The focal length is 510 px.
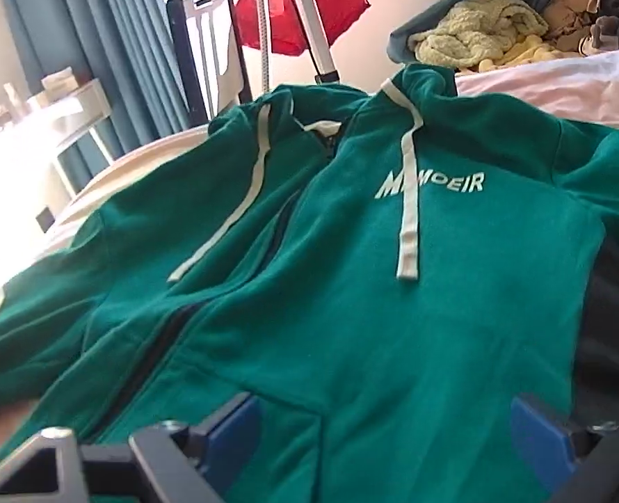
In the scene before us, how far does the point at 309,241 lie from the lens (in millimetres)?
390

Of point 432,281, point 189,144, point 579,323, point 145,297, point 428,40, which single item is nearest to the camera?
point 579,323

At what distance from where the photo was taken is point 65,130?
1.680 metres

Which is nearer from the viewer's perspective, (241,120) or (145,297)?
(145,297)

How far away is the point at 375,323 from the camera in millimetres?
305

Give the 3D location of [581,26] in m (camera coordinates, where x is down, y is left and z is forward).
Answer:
(-0.684, -0.782, 1.277)

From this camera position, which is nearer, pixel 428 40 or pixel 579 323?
pixel 579 323

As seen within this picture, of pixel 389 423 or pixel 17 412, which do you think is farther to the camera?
pixel 17 412

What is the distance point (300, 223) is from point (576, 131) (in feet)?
0.839

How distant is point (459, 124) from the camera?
1.477 feet

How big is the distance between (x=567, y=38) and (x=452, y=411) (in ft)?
4.823

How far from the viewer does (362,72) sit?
184.5 cm

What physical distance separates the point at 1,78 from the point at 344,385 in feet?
7.022

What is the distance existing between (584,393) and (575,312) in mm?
50

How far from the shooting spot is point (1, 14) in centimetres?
175.7

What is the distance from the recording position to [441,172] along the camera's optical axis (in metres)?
0.423

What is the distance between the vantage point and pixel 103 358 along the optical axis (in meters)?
0.330

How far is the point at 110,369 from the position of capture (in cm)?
32.4

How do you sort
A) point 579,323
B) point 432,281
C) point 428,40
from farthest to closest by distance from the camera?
point 428,40, point 432,281, point 579,323

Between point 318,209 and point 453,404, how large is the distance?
23.6 centimetres

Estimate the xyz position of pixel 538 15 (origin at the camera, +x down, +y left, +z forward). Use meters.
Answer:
(-0.745, -0.684, 1.372)

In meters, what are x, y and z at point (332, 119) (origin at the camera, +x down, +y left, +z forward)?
(-0.149, -0.024, 0.572)

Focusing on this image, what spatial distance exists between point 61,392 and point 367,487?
0.216 meters
